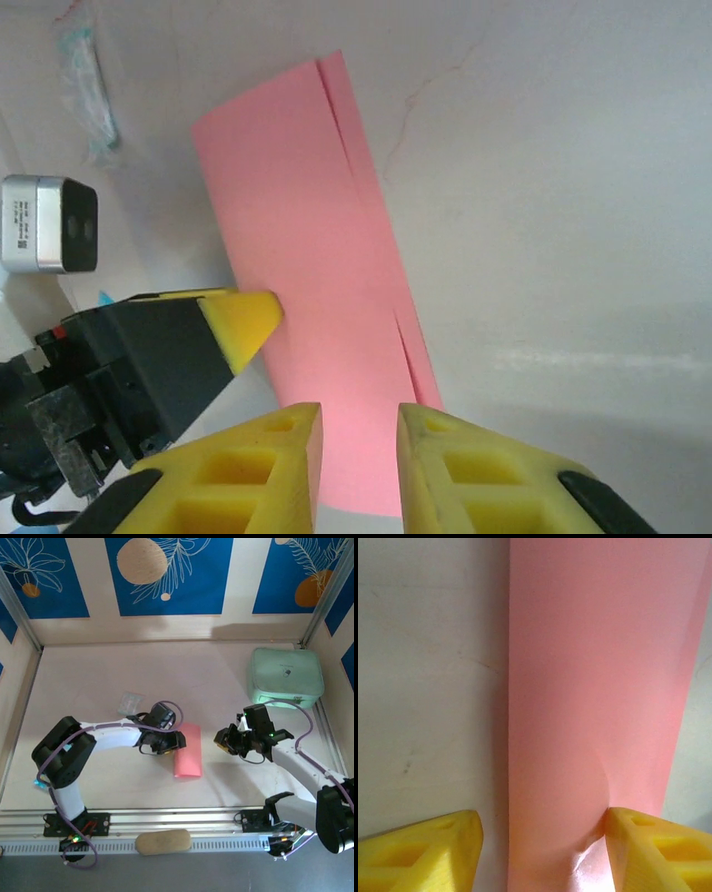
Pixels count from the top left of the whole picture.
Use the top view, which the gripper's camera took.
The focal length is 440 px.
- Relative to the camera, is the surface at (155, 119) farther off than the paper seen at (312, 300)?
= yes
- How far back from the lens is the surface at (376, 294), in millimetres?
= 186
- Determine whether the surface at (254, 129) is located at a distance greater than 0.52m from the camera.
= no
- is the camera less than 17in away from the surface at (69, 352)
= yes
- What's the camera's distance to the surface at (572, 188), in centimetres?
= 11.8
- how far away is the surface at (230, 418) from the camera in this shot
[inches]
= 14.0
